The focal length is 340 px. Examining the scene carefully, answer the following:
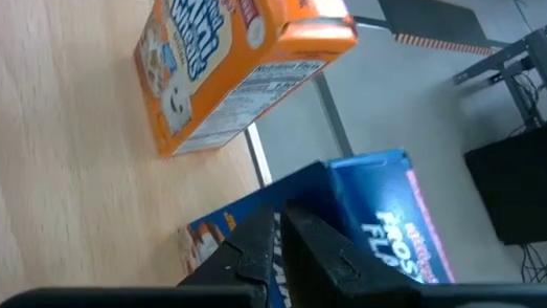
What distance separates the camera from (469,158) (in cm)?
209.5

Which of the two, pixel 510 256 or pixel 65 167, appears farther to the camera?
pixel 510 256

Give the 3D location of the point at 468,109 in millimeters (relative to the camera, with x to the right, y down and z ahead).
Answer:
(1295, -295, 2355)

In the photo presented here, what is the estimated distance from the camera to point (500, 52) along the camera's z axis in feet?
7.73

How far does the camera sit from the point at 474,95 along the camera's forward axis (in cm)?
246.9

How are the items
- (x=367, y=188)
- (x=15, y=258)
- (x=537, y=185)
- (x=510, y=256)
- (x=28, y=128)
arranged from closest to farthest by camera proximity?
1. (x=367, y=188)
2. (x=15, y=258)
3. (x=28, y=128)
4. (x=537, y=185)
5. (x=510, y=256)

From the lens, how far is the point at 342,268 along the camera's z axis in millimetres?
65

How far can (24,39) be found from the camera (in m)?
0.18

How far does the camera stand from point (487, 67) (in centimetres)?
242.3

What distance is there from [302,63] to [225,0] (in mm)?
37

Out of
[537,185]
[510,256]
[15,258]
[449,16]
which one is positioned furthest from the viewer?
[449,16]

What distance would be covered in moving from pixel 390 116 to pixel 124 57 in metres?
1.79

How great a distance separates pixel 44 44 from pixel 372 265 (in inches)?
8.01

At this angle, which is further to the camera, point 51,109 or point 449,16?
point 449,16

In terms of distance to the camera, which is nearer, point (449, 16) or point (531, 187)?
point (531, 187)

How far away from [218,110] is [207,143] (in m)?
0.05

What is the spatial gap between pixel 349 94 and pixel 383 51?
500 millimetres

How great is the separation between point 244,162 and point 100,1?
137 millimetres

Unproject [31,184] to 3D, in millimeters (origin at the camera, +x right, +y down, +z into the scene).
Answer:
(-117, 15, 157)

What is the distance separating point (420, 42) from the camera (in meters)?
2.31

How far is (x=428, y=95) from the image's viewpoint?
2130mm

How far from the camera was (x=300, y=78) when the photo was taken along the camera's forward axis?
0.490 ft

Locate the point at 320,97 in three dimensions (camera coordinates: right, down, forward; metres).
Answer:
(0.213, -0.256, 1.591)
